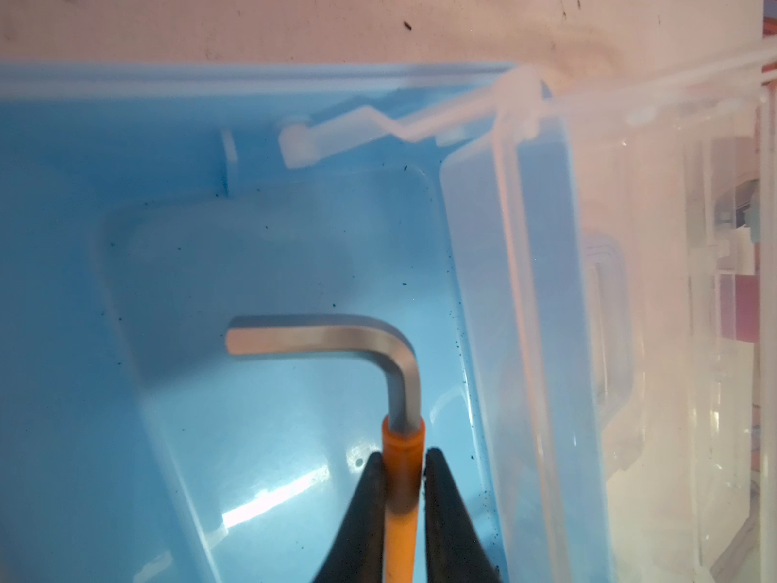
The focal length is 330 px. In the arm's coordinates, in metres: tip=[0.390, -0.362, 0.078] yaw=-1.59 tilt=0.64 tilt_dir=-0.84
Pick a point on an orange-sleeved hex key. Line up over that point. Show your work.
Orange-sleeved hex key: at (326, 335)
Where the gripper would land: (399, 474)
Offset right in the picture ≈ -0.024 m
Offset up in the picture ≈ 0.043 m
Picture right, in the arm's axes = (cos(yaw), sin(yaw)) = (cos(-1.59), sin(-1.59)) = (-0.019, -1.000)
Picture up, in the arm's axes = (-sin(yaw), cos(yaw)) = (1.000, -0.019)
Move = offset right * picture right + offset up * picture up = -0.024 * (-0.019, -1.000) + 0.043 * (1.000, -0.019) = (0.043, 0.023) m
Target = tip + move = (0.390, -0.362) + (0.043, 0.023) = (0.433, -0.339) m
Length of the move = sqrt(0.043^2 + 0.023^2) = 0.049 m
Already lined up (within 0.02 m)? 0.049 >= 0.02, so no
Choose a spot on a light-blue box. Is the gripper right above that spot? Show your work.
Light-blue box: at (59, 253)
Where the gripper would land: (399, 474)
Offset right in the picture ≈ -0.087 m
Offset up in the picture ≈ 0.060 m
Picture right, in the arm's axes = (cos(yaw), sin(yaw)) = (cos(-1.59), sin(-1.59)) = (-0.019, -1.000)
Picture up, in the arm's axes = (-sin(yaw), cos(yaw)) = (1.000, -0.019)
Move = offset right * picture right + offset up * picture up = -0.087 * (-0.019, -1.000) + 0.060 * (1.000, -0.019) = (0.062, 0.086) m
Target = tip + move = (0.390, -0.362) + (0.062, 0.086) = (0.452, -0.276) m
Length of the move = sqrt(0.062^2 + 0.086^2) = 0.106 m
Lined up (within 0.02 m)? 0.106 >= 0.02, so no
